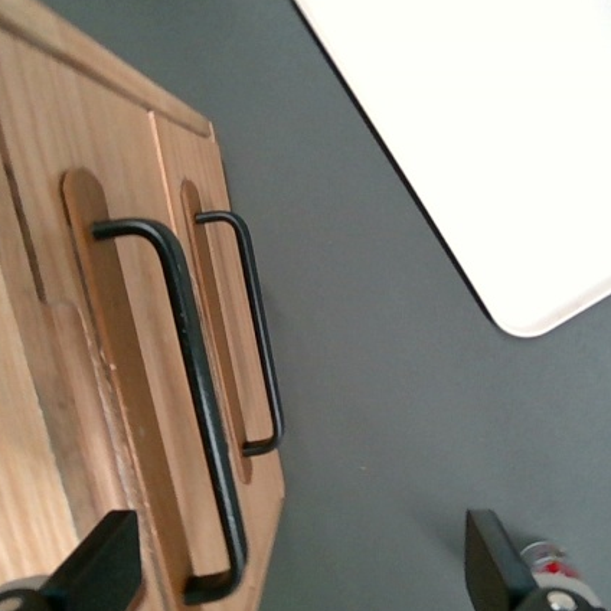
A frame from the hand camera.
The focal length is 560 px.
Tell me how far the end effector's fingertips are from the bottom handle seen at (261,332). In cm, please. The gap is 21.7 cm.
